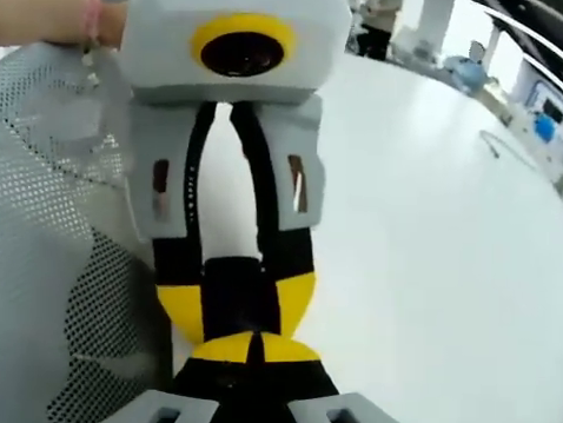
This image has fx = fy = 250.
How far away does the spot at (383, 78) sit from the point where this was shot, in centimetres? roughly 53.3 cm
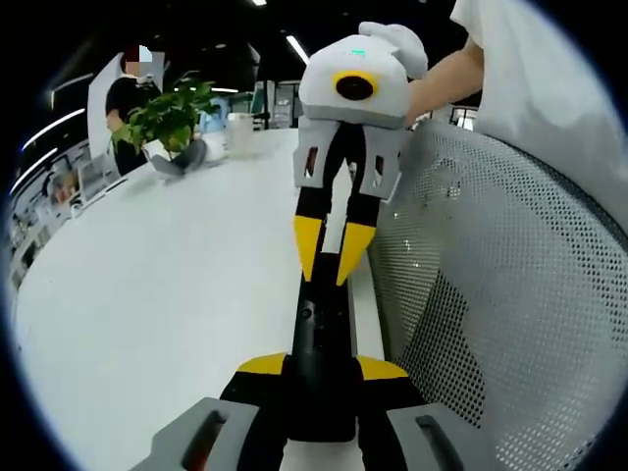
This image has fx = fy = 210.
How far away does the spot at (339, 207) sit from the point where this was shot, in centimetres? roughly 29.7 cm
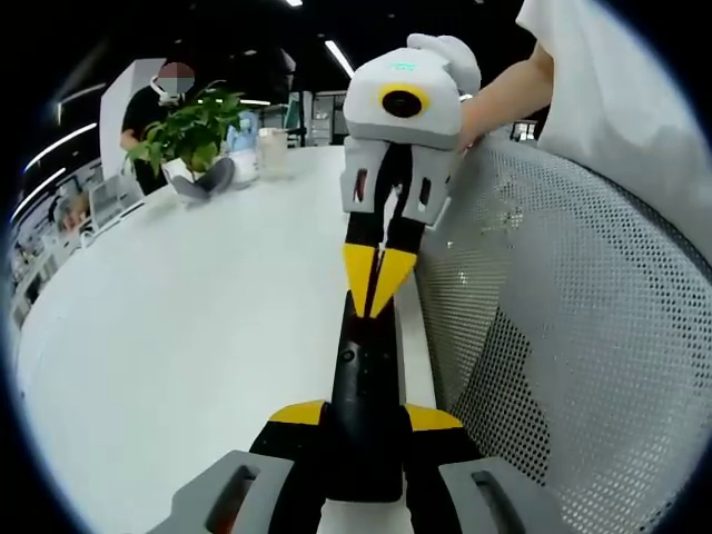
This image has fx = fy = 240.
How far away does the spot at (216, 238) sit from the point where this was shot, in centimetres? roughly 28.6 cm
